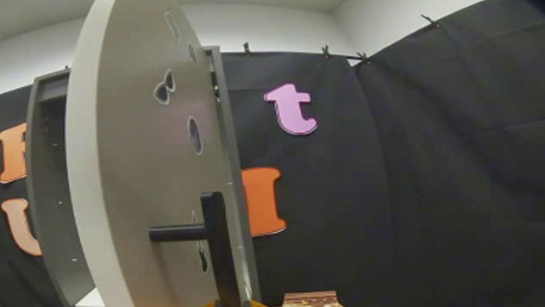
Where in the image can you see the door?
(123, 166)

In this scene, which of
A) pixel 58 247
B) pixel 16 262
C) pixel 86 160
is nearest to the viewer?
pixel 86 160

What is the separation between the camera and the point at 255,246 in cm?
94.1

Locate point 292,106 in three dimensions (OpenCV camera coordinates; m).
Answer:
(0.090, -0.230, 1.091)

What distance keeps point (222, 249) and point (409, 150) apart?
1109 millimetres

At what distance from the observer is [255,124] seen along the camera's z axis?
104.3 centimetres

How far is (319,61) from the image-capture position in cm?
118.0

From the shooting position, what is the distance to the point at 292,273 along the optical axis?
940 millimetres

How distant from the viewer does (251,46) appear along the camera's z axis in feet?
4.070

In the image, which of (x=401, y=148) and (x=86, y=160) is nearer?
(x=86, y=160)

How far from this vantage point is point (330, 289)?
3.101ft

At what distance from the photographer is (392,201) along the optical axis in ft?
3.495

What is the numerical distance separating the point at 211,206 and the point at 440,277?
3.844 ft

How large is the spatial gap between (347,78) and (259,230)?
0.901 meters

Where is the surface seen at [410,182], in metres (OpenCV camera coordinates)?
(0.610, 0.098, 1.007)

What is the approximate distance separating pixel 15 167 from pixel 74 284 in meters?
0.763

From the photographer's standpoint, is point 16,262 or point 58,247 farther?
point 16,262

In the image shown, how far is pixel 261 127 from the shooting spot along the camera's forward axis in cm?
104.5
